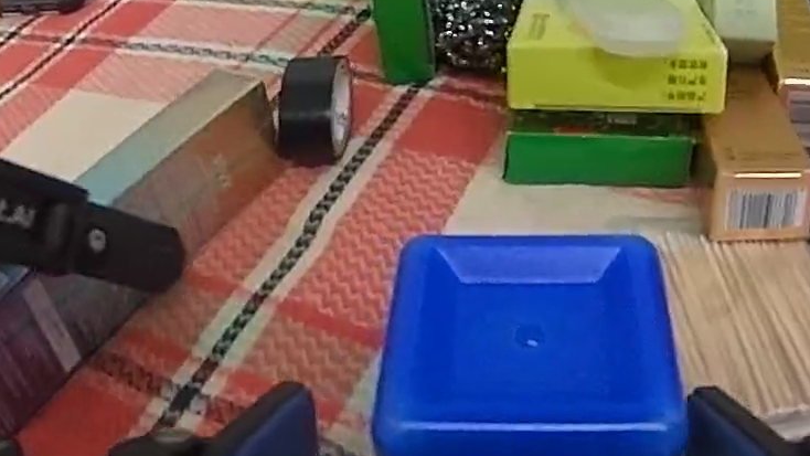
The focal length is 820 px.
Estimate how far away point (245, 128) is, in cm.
26.2
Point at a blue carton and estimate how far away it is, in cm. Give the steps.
Location: (526, 421)
Opposite edges: (374, 407), (685, 407)
Size in the image = 685 - 374 = 311 px
Physical size ≈ 4.6 cm
Distance from the camera = focal length * physical size / size in the image = 820 * 4.6 / 311 = 12.1 cm
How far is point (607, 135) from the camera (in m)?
0.261
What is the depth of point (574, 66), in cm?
24.6
